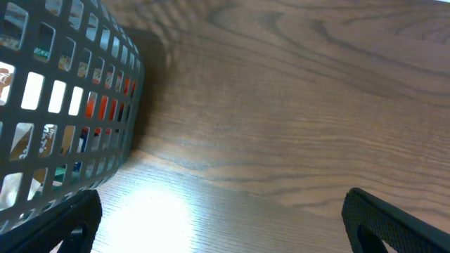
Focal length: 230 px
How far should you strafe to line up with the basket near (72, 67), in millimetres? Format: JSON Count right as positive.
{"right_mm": -128}
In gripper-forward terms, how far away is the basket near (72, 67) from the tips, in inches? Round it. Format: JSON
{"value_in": 5}
